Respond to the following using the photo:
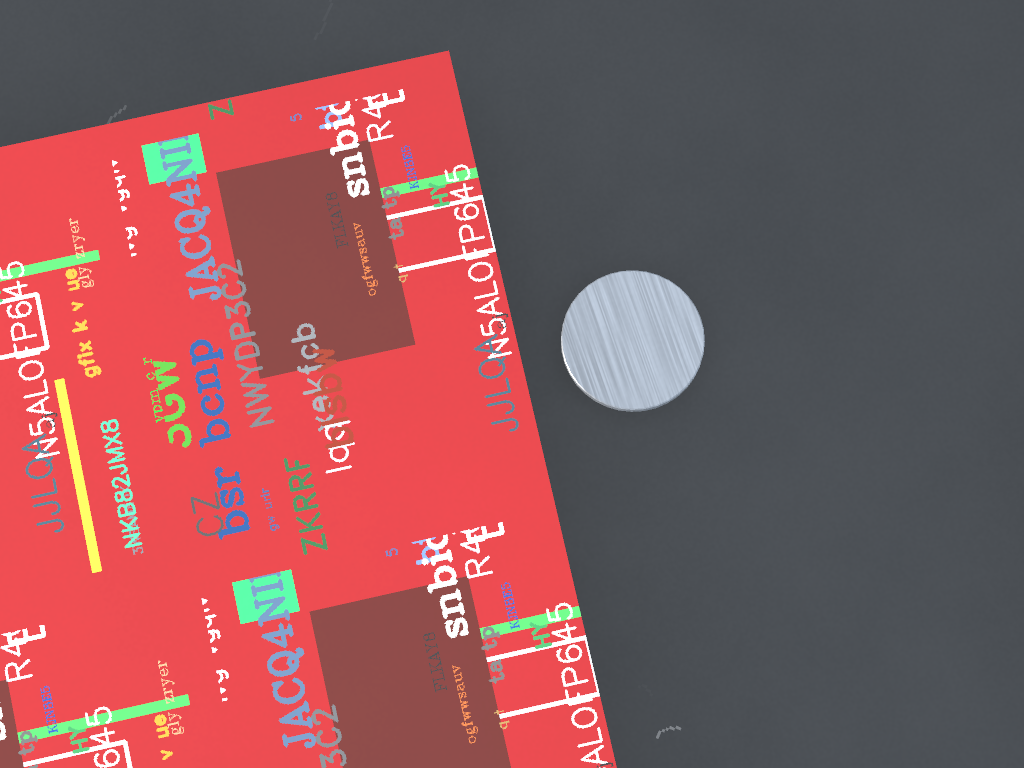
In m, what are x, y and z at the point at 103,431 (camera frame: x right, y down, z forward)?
(-0.070, 0.008, 0.494)

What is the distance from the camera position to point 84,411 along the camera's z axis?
19.47 inches

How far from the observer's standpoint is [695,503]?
1.671 ft

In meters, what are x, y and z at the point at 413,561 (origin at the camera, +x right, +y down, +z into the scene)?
(-0.017, 0.030, 0.489)

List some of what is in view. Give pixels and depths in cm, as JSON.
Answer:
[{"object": "coin", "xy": [632, 341], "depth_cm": 51.4}]

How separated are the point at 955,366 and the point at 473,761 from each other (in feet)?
0.37

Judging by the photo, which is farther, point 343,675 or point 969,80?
point 969,80

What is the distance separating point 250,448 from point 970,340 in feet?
0.43

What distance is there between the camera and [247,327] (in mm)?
498

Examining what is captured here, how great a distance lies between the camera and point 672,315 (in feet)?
1.69

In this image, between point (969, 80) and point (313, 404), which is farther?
point (969, 80)

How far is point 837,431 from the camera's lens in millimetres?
512

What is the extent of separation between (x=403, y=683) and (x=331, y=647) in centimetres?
1.4

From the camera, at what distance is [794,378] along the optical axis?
20.25 inches

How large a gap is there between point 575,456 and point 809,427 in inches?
1.66

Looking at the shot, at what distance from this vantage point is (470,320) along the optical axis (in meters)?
0.50

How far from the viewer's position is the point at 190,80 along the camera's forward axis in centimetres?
52.7
